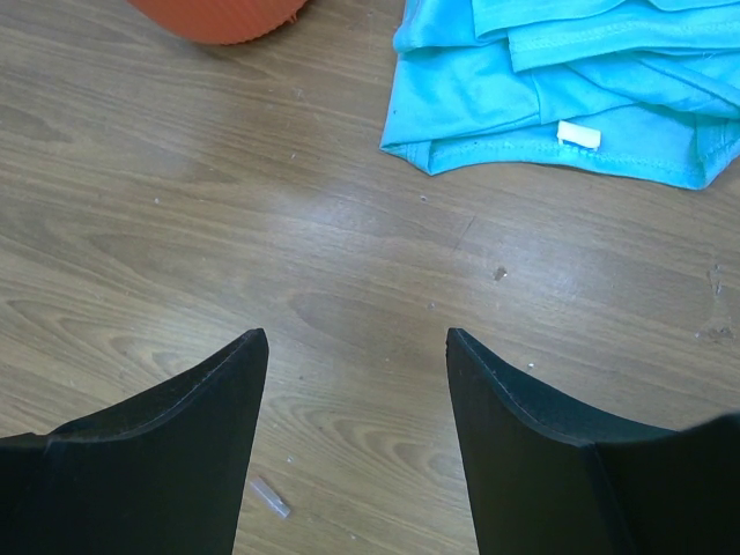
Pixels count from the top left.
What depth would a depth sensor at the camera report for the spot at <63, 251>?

33.0 cm

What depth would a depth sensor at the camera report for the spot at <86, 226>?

32.7 cm

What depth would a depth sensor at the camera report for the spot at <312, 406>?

30.1 cm

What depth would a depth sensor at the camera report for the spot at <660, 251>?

26.5 cm

